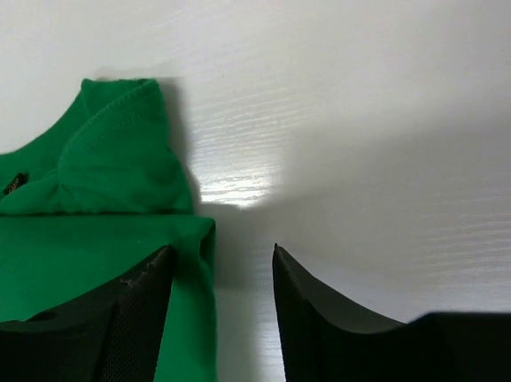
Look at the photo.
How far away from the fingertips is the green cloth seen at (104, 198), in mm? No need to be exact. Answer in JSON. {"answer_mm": 63}
